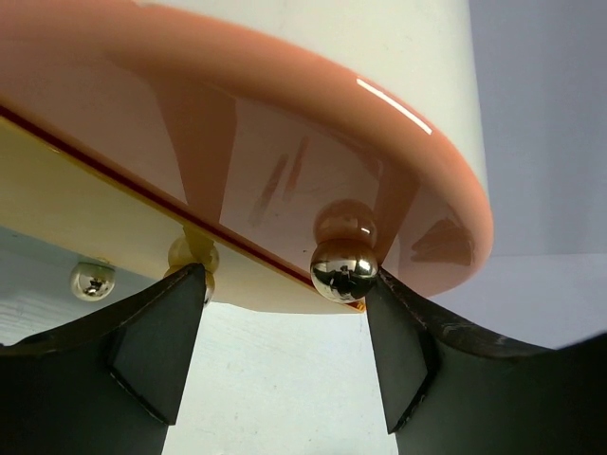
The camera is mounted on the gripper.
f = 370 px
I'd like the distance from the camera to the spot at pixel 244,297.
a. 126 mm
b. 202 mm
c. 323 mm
b
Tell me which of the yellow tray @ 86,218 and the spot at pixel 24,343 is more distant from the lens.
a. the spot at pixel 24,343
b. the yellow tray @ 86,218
b
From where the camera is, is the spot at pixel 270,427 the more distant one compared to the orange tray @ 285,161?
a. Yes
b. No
a
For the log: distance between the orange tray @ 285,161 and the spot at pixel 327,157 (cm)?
1.0 cm
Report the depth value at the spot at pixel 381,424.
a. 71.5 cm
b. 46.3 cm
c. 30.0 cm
a
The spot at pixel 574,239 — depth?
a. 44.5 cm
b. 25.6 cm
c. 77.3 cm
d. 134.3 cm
c
